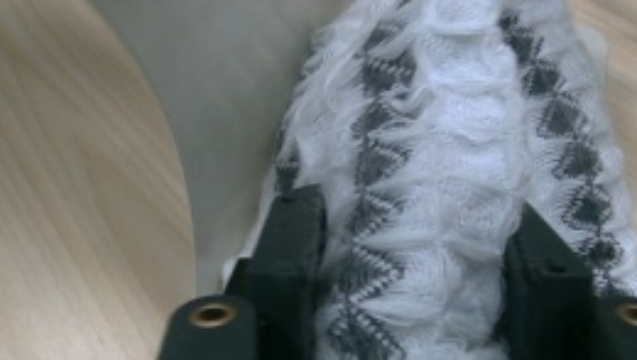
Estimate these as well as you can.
Distance of the spot at pixel <11, 309> relative to the white knitted cloth at <442, 145>? (in mm)
Answer: 115 mm
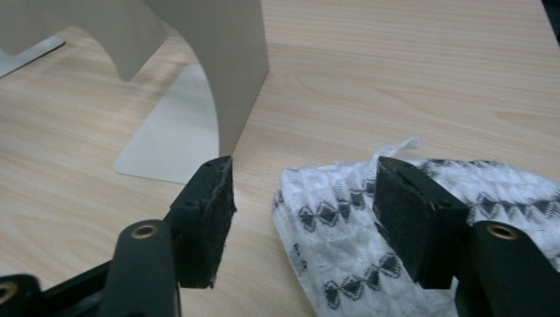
Distance of the spot at pixel <296, 226> relative to the patterned cloth at <342, 263>? (in mm)
Answer: 27 mm
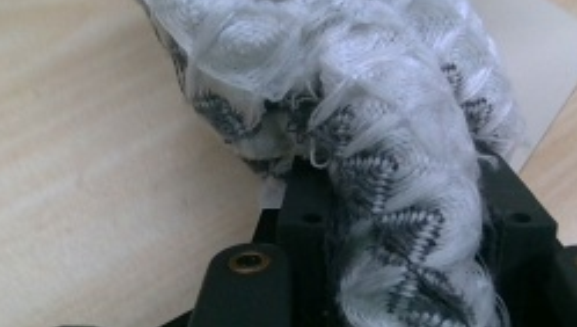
Distance of the bunched white cloth at <325, 56> relative to the spot at pixel <272, 288>? (in mm)
Answer: 35 mm
